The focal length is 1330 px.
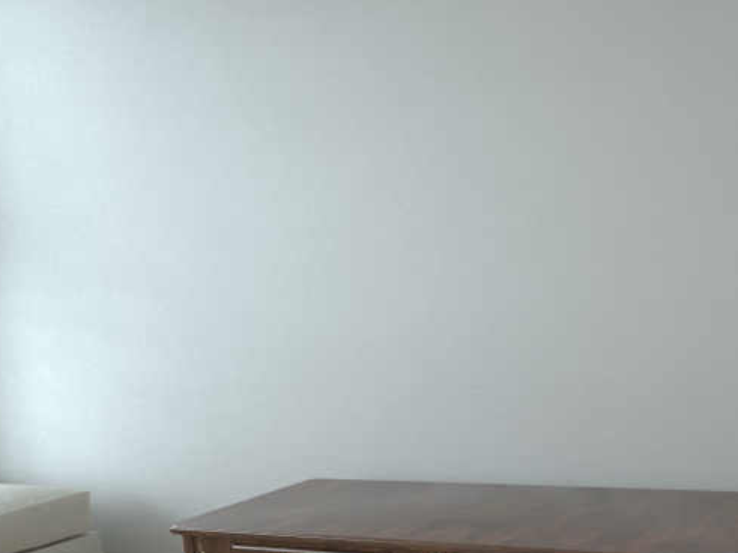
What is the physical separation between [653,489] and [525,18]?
1.12 m

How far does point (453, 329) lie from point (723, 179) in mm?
785

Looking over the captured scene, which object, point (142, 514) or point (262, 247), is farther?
point (142, 514)

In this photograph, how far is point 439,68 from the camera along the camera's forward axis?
10.7ft

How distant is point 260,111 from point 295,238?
0.35 metres

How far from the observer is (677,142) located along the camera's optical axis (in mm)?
2926

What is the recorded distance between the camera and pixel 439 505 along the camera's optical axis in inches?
117

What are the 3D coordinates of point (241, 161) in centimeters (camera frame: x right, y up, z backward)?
(-34, 31, -365)

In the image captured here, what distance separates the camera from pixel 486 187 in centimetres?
321

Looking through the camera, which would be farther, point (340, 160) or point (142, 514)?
point (142, 514)

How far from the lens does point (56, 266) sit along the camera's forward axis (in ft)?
13.5

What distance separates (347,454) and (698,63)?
136 cm

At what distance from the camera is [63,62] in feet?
13.1

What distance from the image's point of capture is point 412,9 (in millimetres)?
3298

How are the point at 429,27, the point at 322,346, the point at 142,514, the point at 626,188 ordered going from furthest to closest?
1. the point at 142,514
2. the point at 322,346
3. the point at 429,27
4. the point at 626,188

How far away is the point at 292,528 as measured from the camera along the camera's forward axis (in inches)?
113

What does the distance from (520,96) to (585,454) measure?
855 millimetres

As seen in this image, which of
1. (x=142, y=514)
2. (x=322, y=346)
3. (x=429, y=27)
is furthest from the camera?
(x=142, y=514)

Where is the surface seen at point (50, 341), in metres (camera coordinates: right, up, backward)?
(-0.97, -0.20, -4.15)

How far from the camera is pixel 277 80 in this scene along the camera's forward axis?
11.7 ft

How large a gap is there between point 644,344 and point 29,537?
1.82 meters

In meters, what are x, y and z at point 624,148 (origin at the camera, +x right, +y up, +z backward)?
(0.58, 0.29, -3.00)

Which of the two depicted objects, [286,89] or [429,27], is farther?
[286,89]
